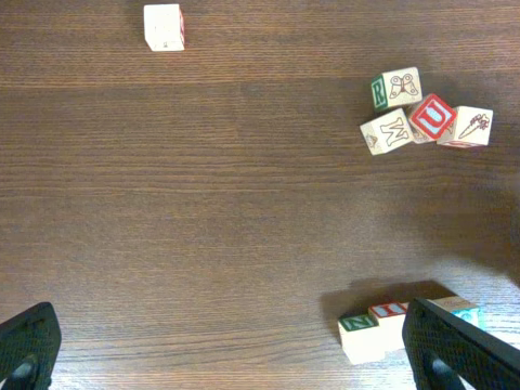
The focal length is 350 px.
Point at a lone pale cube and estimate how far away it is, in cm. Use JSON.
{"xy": [164, 26], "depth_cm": 30.2}
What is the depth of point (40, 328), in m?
0.086
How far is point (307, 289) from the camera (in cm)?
34.1
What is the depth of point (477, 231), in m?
0.338
